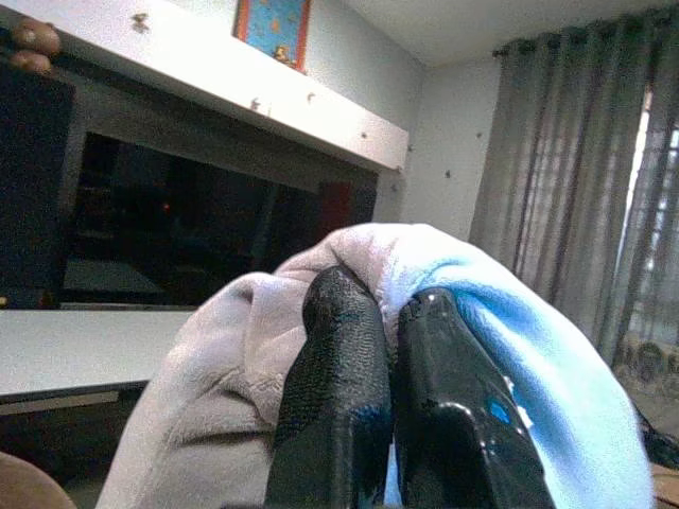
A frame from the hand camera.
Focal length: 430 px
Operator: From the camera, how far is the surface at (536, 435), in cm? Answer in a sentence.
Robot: The photo places the surface at (536, 435) at a depth of 9.3 centimetres.
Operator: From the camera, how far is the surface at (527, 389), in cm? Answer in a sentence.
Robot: The photo places the surface at (527, 389) at a depth of 9.3 centimetres.
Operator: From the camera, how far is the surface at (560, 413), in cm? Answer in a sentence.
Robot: The photo places the surface at (560, 413) at a depth of 9.4 centimetres.
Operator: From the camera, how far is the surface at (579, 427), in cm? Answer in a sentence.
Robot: The photo places the surface at (579, 427) at a depth of 9.5 centimetres.
